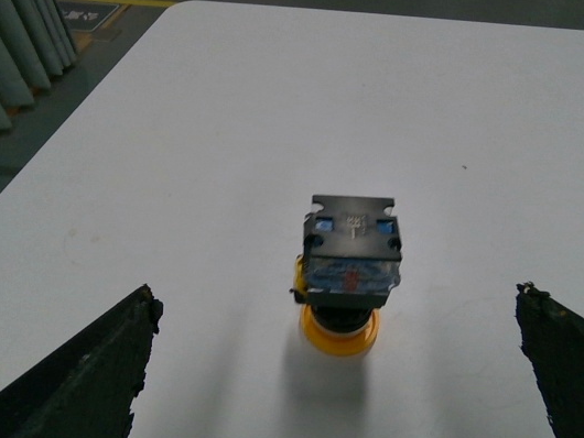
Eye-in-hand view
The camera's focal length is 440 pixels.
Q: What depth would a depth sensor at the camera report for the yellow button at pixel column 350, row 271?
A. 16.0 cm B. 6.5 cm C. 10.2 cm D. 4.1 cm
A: A
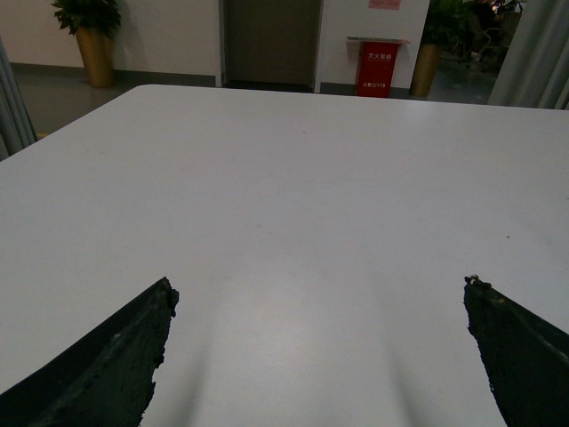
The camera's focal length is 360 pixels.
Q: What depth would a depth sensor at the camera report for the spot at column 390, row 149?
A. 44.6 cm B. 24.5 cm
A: A
